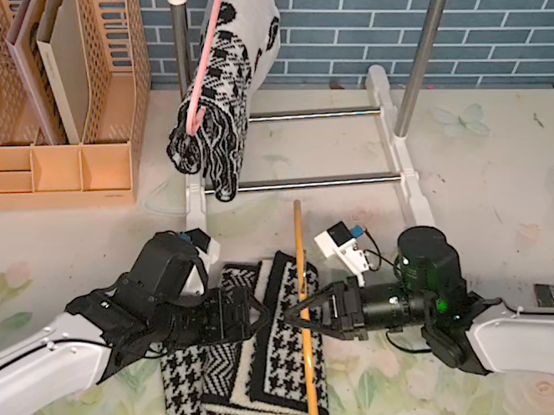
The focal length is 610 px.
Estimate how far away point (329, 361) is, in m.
0.884
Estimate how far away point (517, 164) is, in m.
1.128
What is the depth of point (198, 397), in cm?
81.9
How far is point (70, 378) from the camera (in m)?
0.558
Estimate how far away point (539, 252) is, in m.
1.009
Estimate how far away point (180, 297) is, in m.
0.711
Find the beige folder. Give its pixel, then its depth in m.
(63, 52), 0.894 m
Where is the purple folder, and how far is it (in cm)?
(33, 67), 91.9 cm
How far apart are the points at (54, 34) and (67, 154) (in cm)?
23.0
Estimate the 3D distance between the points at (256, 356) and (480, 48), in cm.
74.3
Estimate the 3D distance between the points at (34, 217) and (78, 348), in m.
0.504
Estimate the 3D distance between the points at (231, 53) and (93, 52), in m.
0.384
